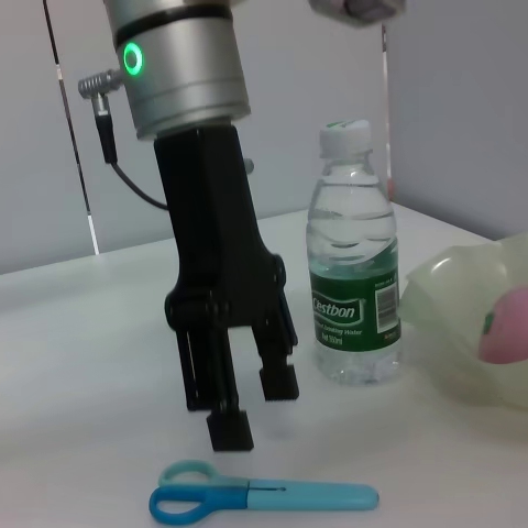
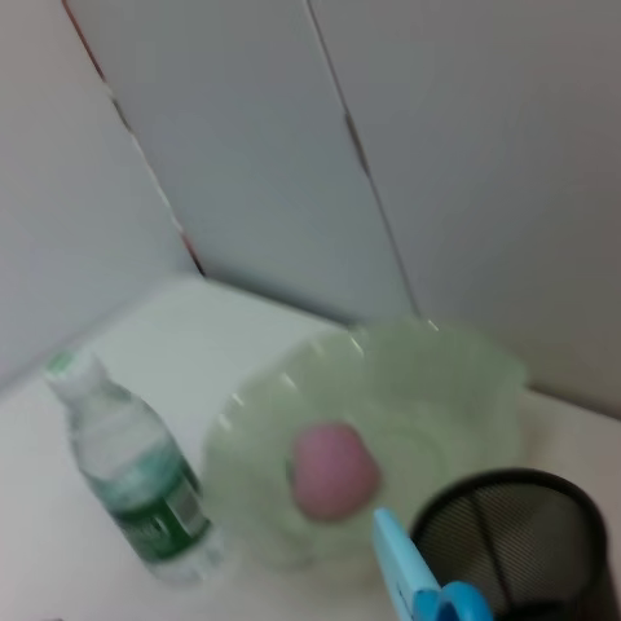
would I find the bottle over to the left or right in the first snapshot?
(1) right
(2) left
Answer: (1)
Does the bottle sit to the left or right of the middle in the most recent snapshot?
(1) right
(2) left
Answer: (2)
